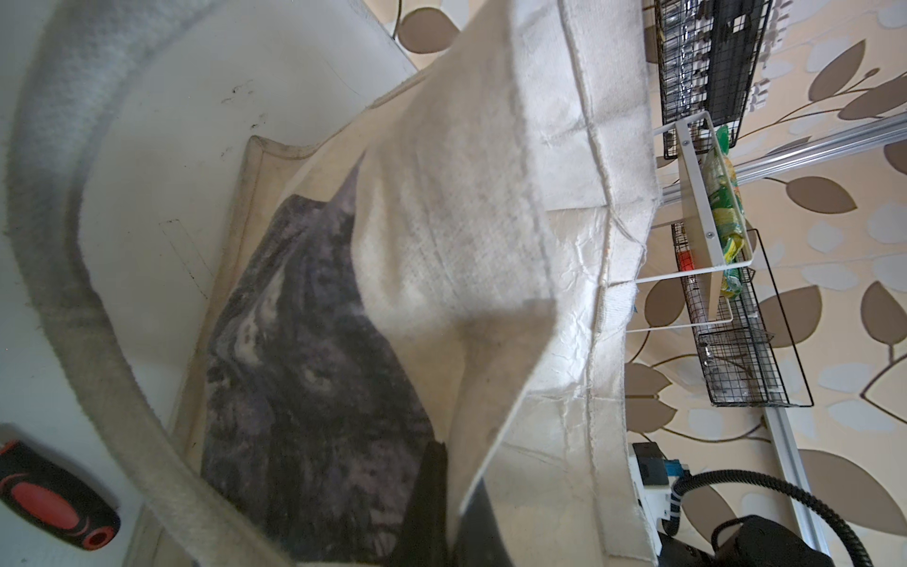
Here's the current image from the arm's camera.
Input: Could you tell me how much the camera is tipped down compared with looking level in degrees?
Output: 33
